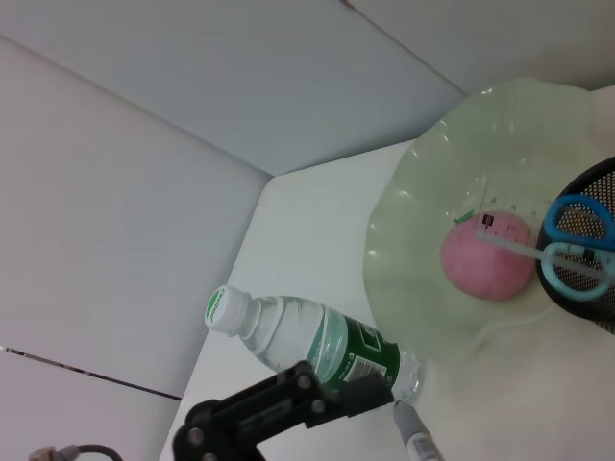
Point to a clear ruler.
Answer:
(509, 245)

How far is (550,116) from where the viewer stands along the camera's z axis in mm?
411

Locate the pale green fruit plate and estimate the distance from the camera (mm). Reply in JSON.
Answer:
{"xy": [423, 221], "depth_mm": 498}

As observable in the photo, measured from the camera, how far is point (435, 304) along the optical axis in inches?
17.98

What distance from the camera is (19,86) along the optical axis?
0.720 meters

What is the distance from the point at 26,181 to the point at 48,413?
0.296 metres

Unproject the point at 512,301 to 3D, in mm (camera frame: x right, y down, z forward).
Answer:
(140, 49, 412)

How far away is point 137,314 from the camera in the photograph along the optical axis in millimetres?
811

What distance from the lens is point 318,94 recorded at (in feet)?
2.022

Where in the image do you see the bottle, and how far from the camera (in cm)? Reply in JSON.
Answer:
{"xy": [307, 340], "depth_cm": 41.3}

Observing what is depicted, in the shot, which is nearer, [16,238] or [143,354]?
[16,238]

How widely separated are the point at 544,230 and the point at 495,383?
0.526ft

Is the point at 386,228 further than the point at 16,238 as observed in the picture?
No

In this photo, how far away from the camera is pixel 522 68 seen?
0.470 m

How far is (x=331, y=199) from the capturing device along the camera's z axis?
0.707 meters

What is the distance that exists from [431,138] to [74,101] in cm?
49.0

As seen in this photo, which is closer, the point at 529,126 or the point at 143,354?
the point at 529,126

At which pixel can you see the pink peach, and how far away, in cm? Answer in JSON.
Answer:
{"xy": [485, 257], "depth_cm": 39.0}

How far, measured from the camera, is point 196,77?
662 mm

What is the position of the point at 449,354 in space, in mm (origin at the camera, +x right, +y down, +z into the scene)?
(90, 81, 386)

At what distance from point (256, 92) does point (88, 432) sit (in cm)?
49.5
